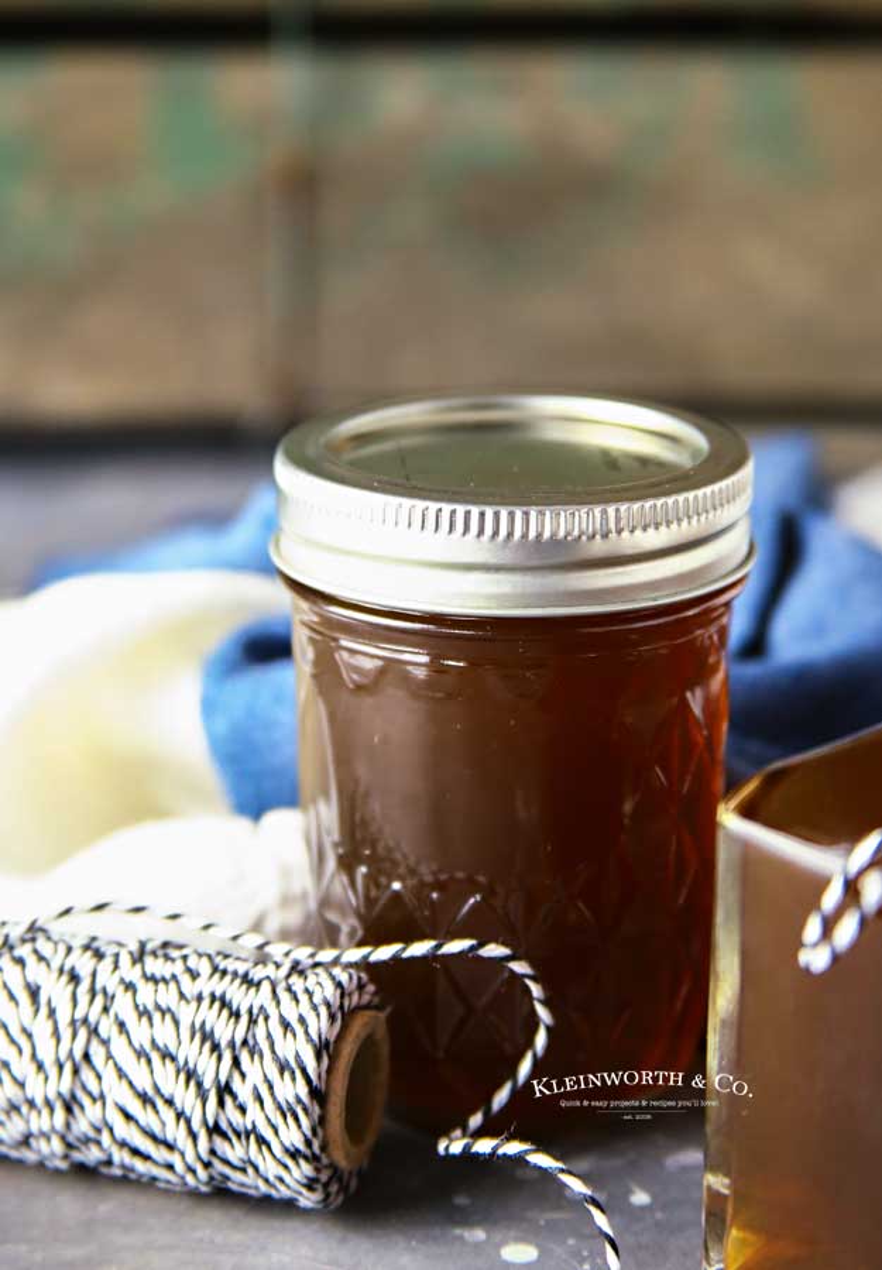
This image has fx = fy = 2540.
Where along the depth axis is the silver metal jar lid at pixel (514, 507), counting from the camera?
About 363 millimeters.

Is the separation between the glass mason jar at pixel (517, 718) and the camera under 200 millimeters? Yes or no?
No.

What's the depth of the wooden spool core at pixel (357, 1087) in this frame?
About 382 millimeters.

